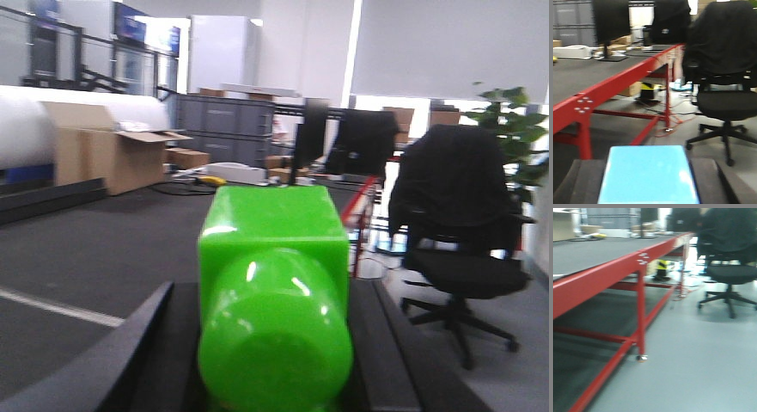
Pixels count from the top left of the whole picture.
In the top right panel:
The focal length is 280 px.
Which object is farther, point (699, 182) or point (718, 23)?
point (718, 23)

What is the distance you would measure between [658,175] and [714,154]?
2.152m

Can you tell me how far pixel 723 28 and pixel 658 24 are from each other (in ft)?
2.191

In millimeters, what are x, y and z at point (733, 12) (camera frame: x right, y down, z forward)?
(595, -684, 2187)

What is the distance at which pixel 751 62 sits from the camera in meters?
2.168

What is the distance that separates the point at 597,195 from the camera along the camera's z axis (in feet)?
0.290

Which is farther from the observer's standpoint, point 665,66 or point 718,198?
point 665,66

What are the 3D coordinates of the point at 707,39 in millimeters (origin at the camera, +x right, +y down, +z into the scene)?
(406, -489, 2228)

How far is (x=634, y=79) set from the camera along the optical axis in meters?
1.767

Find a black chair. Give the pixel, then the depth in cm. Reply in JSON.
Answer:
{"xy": [728, 62], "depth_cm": 220.6}

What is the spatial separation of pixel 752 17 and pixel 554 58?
1.492 meters

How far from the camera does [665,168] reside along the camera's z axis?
96mm

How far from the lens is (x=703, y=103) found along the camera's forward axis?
6.553ft

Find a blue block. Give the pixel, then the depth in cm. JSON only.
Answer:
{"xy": [648, 186], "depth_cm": 8.7}

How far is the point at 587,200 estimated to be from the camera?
0.284 ft

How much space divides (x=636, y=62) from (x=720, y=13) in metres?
0.814

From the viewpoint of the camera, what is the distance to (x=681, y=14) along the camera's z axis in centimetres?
249.8

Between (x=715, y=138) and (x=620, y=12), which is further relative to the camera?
(x=715, y=138)

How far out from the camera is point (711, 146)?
7.477 feet
